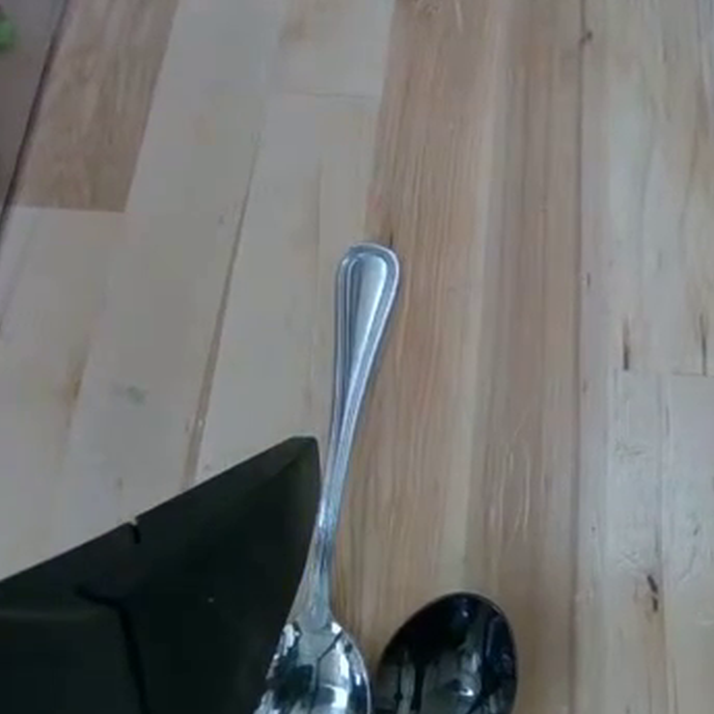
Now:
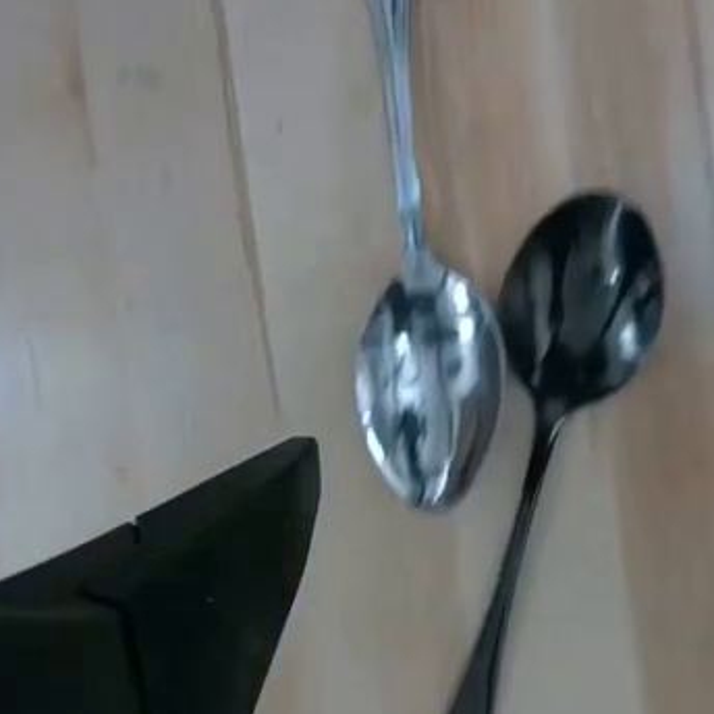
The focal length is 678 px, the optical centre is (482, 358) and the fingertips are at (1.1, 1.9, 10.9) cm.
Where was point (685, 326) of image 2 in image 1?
out of view
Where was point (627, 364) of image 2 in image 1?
out of view
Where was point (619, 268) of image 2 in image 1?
[475, 689]
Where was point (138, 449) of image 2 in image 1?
out of view
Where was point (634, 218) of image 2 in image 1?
[502, 632]
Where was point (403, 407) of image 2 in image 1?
out of view
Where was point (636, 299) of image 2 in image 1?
out of view
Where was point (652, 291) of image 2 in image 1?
[499, 713]
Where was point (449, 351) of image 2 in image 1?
out of view
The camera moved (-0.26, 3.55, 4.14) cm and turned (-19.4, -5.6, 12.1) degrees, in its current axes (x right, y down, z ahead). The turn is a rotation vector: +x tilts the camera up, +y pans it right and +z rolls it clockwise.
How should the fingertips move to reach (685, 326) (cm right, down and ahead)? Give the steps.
In image 1: out of view, so can't triangulate
Estimated depth ≈ 17.2 cm
Right of the camera = (x - centre x) × depth / focal length = (685 - 482) × 17.2 / 678 = 5.1 cm
Down from the camera = (y - centre y) × depth / focal length = (326 - 358) × 17.2 / 678 = -0.8 cm
Offset = (right, down, depth) - fingertips = (5.1, -0.8, 17.2) - (1.1, 1.9, 10.9) = (4.0, -2.7, 6.3) cm
If I closed now, would that point be between the fingertips? no
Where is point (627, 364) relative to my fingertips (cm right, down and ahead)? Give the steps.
In image 1: out of view, so can't triangulate
Estimated depth ≈ 16.2 cm
Right of the camera = (x - centre x) × depth / focal length = (627 - 482) × 16.2 / 678 = 3.5 cm
Down from the camera = (y - centre y) × depth / focal length = (364 - 358) × 16.2 / 678 = 0.1 cm
Offset = (right, down, depth) - fingertips = (3.5, 0.1, 16.2) - (1.1, 1.9, 10.9) = (2.4, -1.8, 5.3) cm
If I closed now, would that point be between the fingertips? no
